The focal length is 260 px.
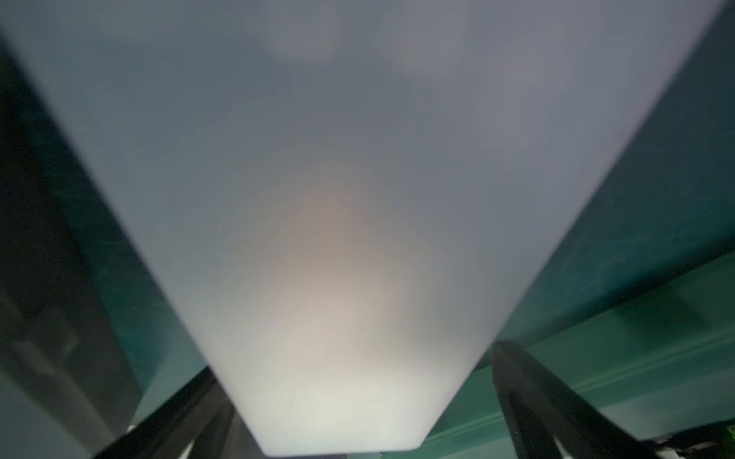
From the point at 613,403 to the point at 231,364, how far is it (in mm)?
129

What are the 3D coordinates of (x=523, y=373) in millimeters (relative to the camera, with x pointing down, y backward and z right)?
(44, -79, 48)

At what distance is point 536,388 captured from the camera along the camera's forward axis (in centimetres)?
7.3

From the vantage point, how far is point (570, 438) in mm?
62

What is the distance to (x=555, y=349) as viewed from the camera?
10.7 centimetres

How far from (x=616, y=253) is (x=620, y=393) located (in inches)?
1.88

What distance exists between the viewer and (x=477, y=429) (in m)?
0.116

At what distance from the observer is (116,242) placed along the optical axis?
0.072 metres

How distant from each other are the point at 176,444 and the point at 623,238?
0.455 feet

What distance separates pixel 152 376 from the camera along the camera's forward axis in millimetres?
116

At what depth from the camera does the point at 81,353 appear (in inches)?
3.27

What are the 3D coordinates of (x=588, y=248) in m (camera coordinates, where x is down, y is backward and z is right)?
(0.009, -0.085, 0.073)

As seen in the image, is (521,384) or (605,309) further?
(605,309)

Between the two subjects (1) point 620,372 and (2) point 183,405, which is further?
(1) point 620,372

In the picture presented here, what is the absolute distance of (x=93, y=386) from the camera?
0.305 ft

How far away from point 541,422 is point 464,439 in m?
0.053

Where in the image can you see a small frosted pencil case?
(358,199)

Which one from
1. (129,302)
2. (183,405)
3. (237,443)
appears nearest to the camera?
(183,405)
